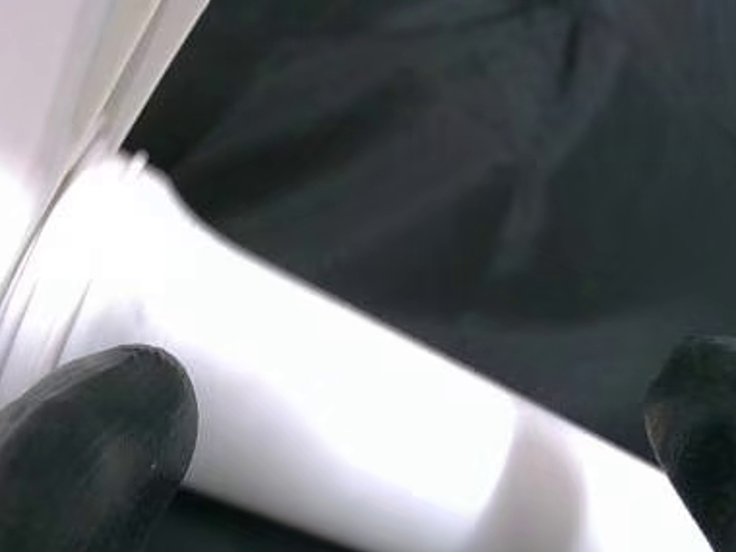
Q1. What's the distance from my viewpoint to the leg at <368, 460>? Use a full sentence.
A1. In camera coordinates, the leg at <368, 460> has a depth of 124 mm.

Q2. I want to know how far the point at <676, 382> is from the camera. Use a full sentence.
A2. From the viewpoint of this photo, the point at <676, 382> is 95 mm away.

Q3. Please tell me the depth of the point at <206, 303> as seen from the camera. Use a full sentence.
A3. The depth of the point at <206, 303> is 115 mm.

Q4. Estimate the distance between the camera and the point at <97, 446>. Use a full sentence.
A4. Along the camera's viewing axis, the point at <97, 446> is 73 mm out.

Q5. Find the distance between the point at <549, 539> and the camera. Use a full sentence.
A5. The point at <549, 539> is at a depth of 128 mm.

